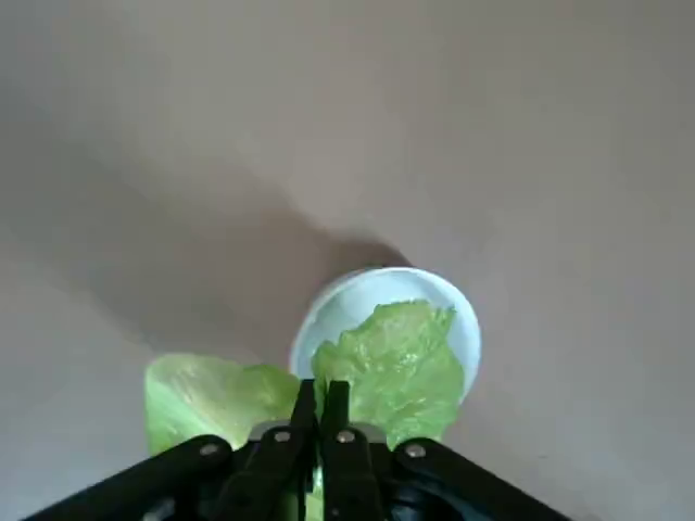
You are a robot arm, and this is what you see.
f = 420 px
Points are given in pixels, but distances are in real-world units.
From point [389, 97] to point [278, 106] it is 69 millimeters.
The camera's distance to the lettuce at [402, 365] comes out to 161 millimeters.
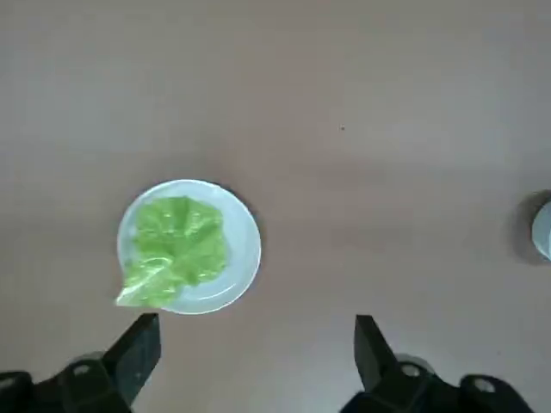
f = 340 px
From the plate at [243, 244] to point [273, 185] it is 90 millimeters.
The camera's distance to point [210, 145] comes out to 433 millimeters.
